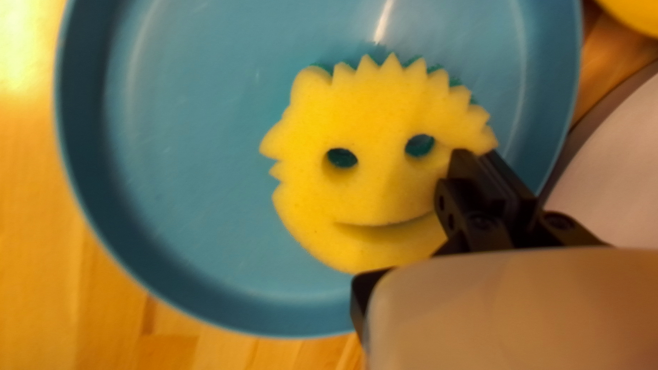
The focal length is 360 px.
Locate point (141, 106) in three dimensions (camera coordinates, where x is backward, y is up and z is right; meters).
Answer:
(-0.169, 0.036, -0.086)

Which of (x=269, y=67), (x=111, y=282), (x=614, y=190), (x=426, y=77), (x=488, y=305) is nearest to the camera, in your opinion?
(x=488, y=305)

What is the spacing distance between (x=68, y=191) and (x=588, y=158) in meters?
0.31

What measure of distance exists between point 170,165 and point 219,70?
54 millimetres

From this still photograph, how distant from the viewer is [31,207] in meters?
0.18

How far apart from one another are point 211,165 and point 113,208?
0.05 m

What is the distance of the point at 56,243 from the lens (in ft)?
0.63

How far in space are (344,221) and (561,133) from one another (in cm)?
13.8

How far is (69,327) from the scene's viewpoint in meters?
0.21

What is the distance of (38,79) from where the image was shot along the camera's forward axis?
15.8 centimetres

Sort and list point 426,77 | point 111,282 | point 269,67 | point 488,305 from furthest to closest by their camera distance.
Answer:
point 111,282 → point 269,67 → point 426,77 → point 488,305

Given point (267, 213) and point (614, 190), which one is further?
point (614, 190)

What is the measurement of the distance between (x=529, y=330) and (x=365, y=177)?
0.323 feet

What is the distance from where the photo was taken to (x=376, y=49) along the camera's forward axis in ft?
0.60

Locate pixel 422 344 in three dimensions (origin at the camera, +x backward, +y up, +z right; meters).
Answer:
(-0.064, -0.028, 0.017)

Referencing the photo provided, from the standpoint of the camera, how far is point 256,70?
0.571 ft

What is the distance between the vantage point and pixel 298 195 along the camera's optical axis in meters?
0.16

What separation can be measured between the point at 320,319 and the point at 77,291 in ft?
0.47

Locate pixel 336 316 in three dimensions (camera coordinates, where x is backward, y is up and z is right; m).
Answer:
(-0.234, -0.086, 0.007)

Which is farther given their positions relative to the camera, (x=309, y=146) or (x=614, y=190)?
(x=614, y=190)

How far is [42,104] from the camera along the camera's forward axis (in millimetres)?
163

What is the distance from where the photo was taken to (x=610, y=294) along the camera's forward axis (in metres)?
0.07

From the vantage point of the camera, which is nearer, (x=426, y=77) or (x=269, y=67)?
(x=426, y=77)
